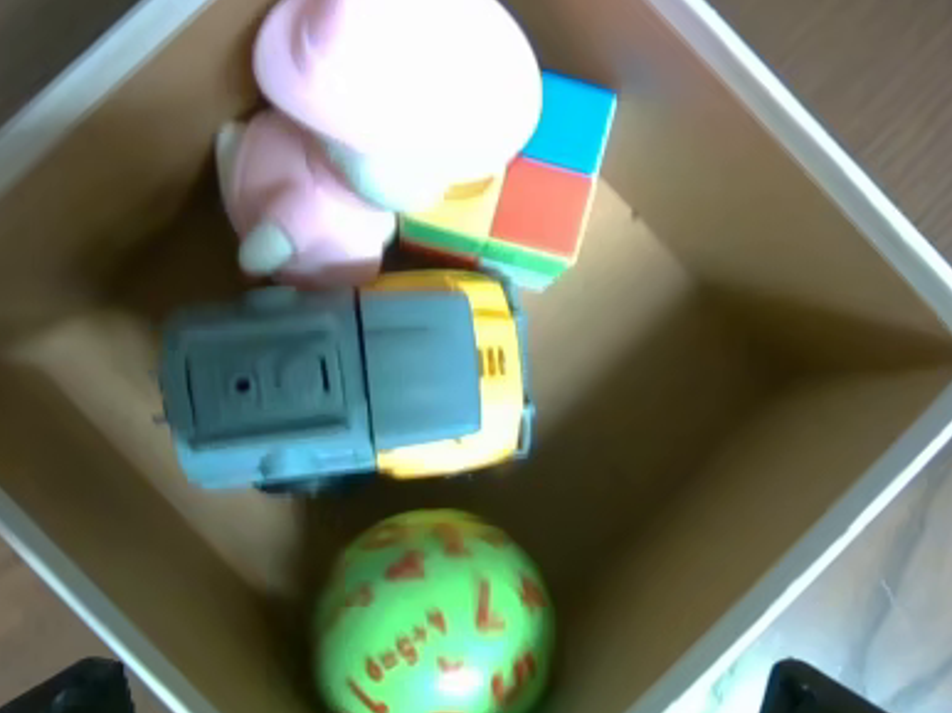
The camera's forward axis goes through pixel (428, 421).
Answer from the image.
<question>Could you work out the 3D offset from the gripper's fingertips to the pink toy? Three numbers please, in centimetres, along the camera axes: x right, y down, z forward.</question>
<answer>(-0.7, -11.4, 7.8)</answer>
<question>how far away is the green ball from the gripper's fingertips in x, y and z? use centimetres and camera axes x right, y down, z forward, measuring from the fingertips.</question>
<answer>(0.1, 1.4, 10.6)</answer>
